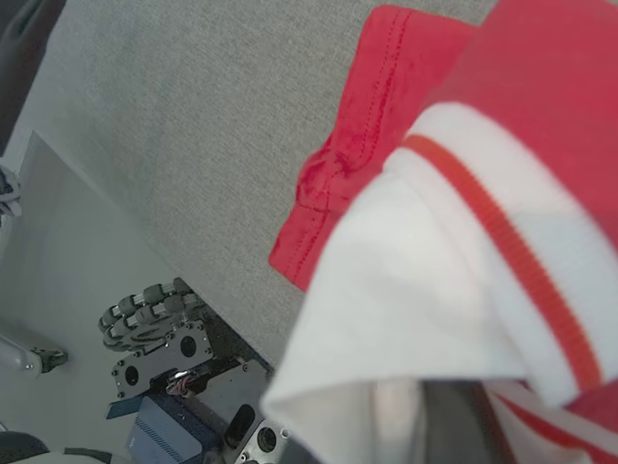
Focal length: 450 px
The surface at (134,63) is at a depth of 13.8 in.
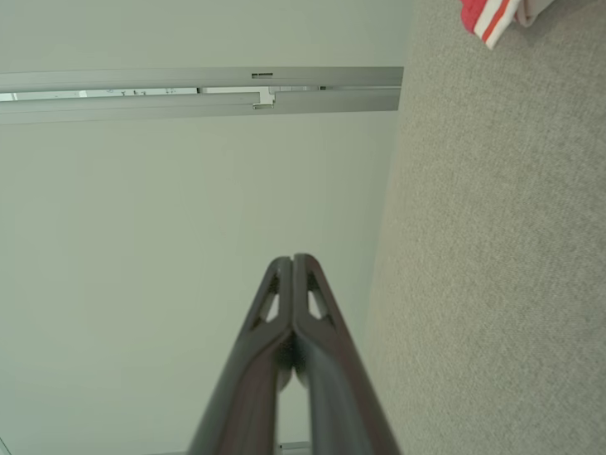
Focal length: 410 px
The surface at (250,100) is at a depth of 25.0 in.
